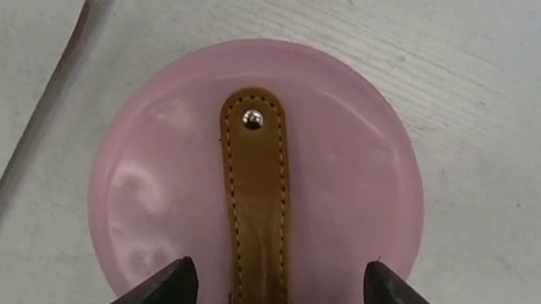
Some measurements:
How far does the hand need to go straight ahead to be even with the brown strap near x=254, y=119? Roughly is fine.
4 centimetres
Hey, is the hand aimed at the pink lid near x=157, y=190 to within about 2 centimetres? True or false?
False
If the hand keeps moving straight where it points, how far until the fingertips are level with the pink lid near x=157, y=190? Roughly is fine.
3 centimetres
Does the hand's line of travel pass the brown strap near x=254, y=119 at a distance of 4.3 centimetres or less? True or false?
True
